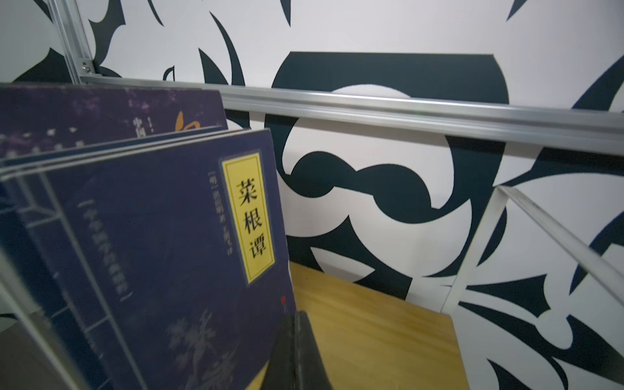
far object the leaning book at pixel (151, 253) vs pixel (443, 313) ... pixel (443, 313)
pixel (326, 172) distance to camera ... 35 cm
depth to pixel (373, 312) ... 25 cm
pixel (331, 38) depth beyond pixel (95, 371) ... 16 cm
